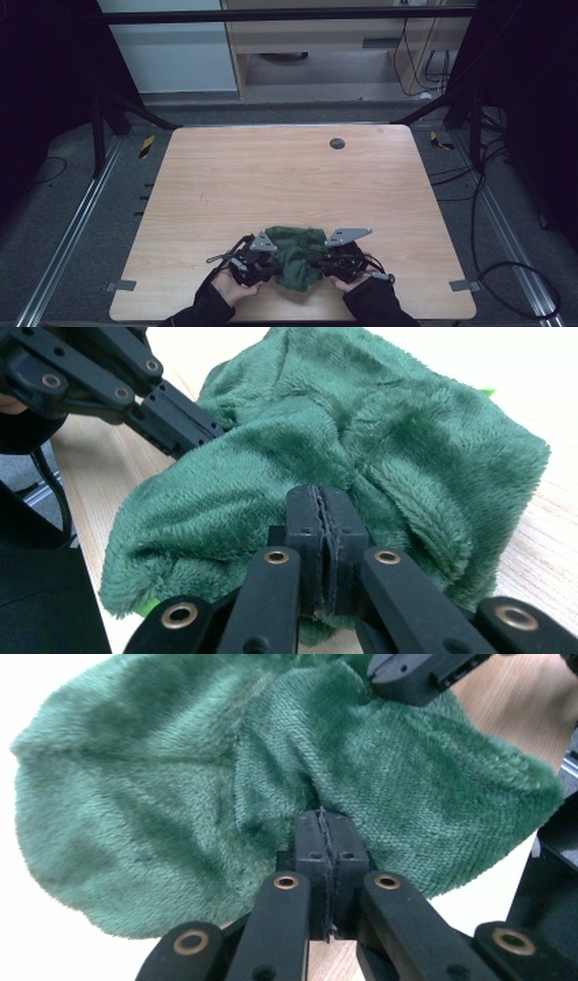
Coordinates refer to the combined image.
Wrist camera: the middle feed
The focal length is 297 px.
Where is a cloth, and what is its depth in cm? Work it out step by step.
Position in the image: (355, 443)
Edges: (161, 472), (546, 465)
Size in the image = √((546 - 161)² + (472 - 465)²) = 385 px
Physical size ≈ 13.7 cm
Distance = focal length · physical size / size in the image = 297 · 13.7 / 385 = 10.6 cm
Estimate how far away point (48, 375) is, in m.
0.105
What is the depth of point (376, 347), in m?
0.129
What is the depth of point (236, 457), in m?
0.109
